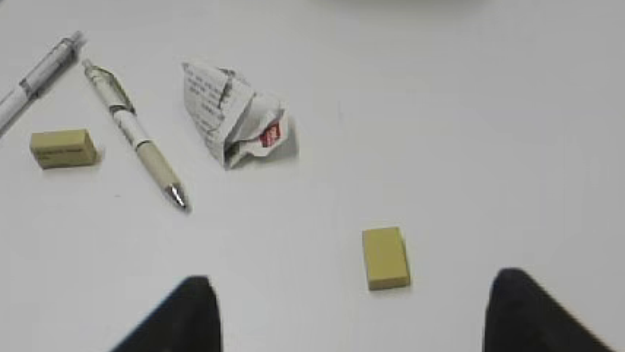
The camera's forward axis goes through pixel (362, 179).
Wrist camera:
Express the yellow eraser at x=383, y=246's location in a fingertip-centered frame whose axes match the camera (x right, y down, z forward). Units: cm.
(1.2, 1.1, 26.1)
